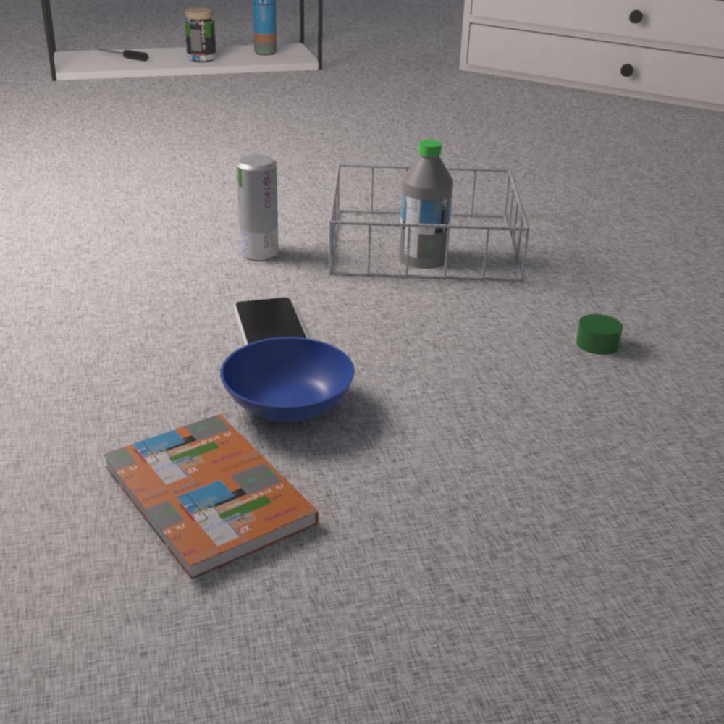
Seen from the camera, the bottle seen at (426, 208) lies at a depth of 123.4 cm.
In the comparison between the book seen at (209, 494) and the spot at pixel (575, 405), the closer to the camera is the book seen at (209, 494).
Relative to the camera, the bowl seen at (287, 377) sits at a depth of 102.0 cm.
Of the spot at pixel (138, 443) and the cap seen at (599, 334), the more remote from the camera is the cap seen at (599, 334).
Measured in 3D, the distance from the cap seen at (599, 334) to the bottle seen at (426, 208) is 29.5 cm.
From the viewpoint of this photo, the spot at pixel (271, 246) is 128.0 cm away.
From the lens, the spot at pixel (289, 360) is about 102.6 cm away.
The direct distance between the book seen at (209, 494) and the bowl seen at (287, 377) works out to 21.7 cm.
